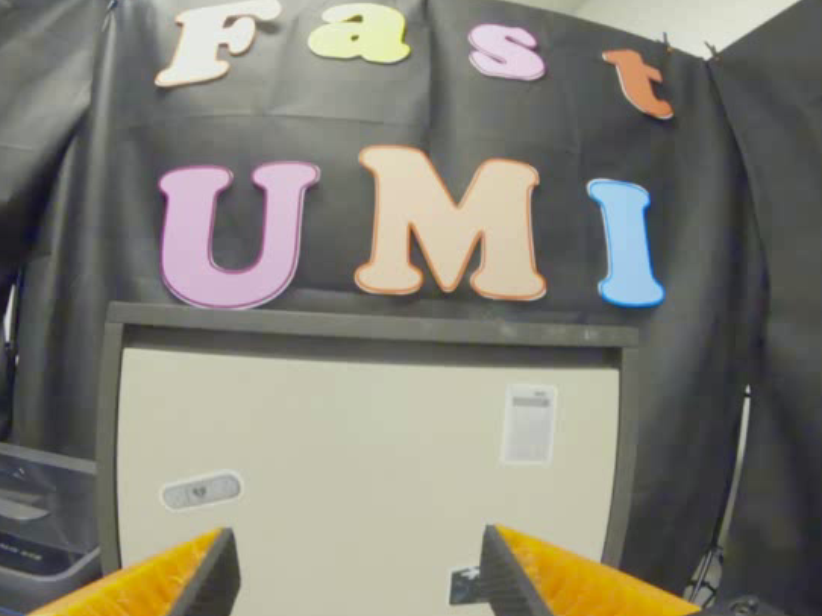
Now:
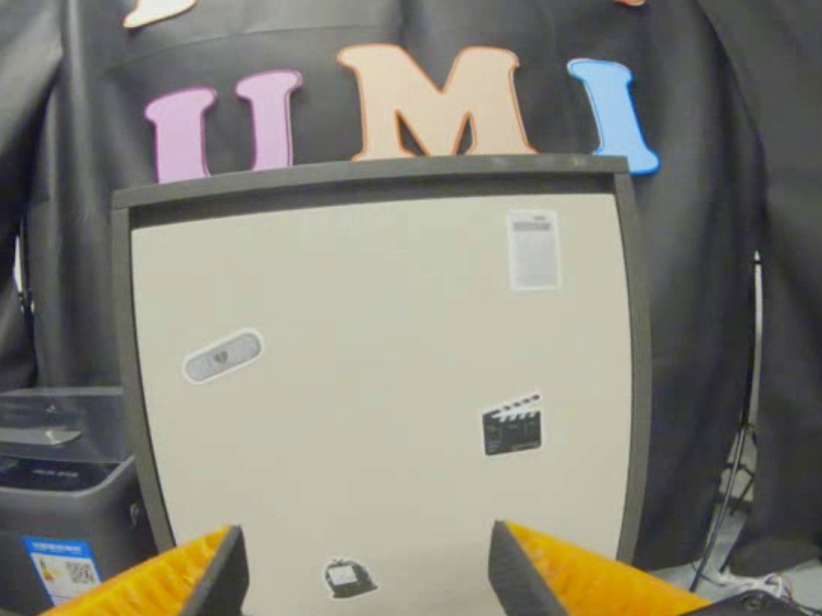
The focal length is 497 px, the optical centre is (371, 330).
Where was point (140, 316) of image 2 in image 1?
[122, 438]
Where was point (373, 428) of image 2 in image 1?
[341, 578]
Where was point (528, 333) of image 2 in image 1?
[509, 502]
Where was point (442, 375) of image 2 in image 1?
[416, 537]
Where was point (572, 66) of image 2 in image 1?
[592, 186]
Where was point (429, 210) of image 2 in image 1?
[430, 375]
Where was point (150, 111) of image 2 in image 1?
[165, 182]
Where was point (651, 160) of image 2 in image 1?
[656, 292]
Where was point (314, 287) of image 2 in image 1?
[302, 440]
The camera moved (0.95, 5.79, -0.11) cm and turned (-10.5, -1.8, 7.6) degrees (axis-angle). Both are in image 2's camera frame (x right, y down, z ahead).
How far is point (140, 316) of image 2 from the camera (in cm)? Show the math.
In image 1: (122, 438)
Lens distortion: too large to triangulate
Depth ≈ 31.0 cm
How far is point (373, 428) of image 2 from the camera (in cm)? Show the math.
In image 1: (341, 578)
Lens distortion: too large to triangulate
Depth ≈ 31.6 cm
